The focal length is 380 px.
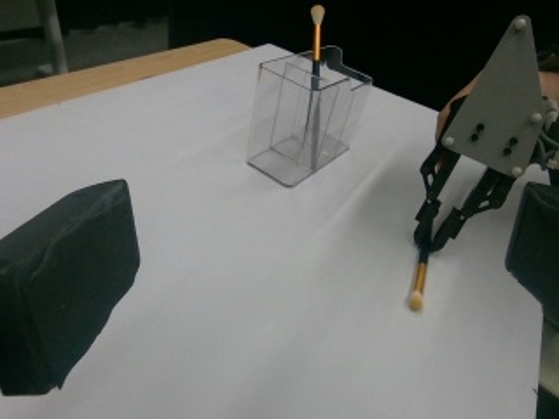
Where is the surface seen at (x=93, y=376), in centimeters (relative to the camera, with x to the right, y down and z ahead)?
(-10.2, 9.2, 21.2)

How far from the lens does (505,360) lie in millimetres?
261

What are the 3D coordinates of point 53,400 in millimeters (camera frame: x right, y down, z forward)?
(-117, 99, 199)

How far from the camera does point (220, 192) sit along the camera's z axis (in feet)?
1.147

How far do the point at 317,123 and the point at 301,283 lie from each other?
0.474ft

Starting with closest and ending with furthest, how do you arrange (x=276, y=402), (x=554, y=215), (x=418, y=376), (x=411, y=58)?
(x=554, y=215)
(x=276, y=402)
(x=418, y=376)
(x=411, y=58)

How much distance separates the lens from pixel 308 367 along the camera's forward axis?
23.6 cm

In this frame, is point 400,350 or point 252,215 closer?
point 400,350

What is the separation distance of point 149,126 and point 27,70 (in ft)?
5.942

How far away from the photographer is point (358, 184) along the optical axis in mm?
399

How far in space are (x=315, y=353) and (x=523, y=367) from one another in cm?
15.1

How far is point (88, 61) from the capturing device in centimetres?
205.9

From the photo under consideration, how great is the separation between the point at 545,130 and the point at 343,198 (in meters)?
0.176

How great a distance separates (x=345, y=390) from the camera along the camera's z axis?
0.228m

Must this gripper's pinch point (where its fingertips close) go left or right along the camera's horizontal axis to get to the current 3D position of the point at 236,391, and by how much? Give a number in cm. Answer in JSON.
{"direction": "left", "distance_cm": 3.4}

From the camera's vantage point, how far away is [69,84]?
1.604 ft

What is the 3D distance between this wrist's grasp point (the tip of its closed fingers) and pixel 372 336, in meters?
0.187

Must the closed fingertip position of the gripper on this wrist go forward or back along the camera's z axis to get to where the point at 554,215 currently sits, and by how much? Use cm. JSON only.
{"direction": "back", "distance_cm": 3.8}

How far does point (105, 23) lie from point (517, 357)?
9.085ft

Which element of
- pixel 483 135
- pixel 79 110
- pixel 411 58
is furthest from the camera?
pixel 411 58

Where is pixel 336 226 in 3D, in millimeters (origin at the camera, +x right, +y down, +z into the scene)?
(52, 15, 341)

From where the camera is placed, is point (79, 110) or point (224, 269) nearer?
point (224, 269)

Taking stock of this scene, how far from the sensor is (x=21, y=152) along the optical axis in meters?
0.345

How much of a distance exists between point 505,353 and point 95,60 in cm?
234.7

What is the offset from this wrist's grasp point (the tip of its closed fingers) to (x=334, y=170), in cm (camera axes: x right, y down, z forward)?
(5.1, -3.8, 30.3)

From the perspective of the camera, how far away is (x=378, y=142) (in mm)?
477
